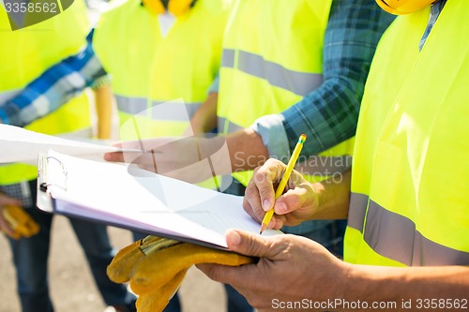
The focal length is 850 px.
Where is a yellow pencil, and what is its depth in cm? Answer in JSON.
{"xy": [284, 180], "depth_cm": 117.4}
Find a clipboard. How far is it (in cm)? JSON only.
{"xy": [151, 196], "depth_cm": 109.2}
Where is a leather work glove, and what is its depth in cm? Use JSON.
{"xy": [163, 268], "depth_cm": 96.4}
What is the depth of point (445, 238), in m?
1.071
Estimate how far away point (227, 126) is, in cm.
163.0
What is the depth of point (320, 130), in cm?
141.7
